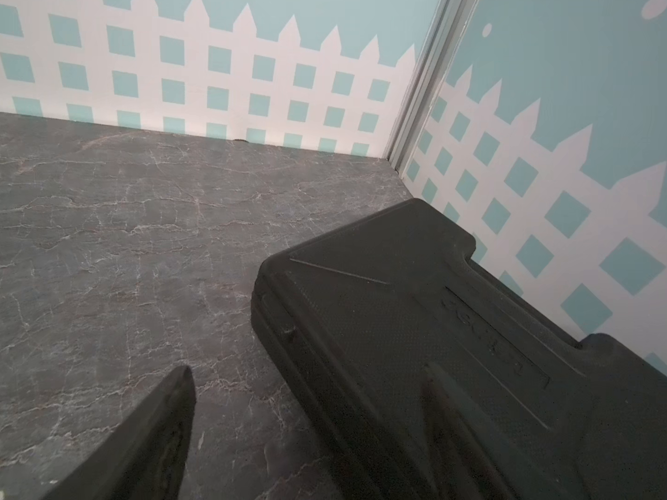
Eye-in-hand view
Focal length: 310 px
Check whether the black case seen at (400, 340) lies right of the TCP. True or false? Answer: True.
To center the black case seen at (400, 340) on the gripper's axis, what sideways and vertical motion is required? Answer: Right 5.2 centimetres, down 5.3 centimetres.
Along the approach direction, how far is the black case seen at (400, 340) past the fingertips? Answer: 6.7 centimetres.
